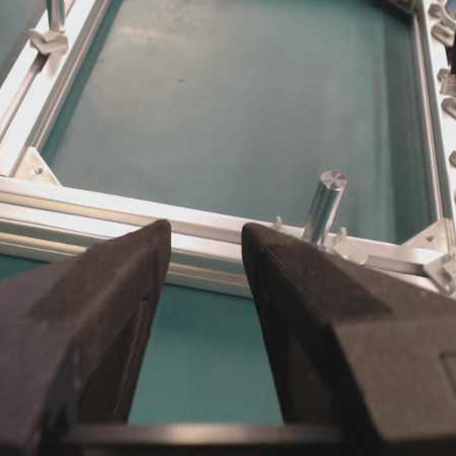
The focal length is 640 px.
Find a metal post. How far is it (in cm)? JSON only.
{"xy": [333, 182], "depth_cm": 29.3}
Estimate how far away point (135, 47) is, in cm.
48.2
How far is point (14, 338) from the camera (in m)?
0.075
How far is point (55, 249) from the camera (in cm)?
34.0
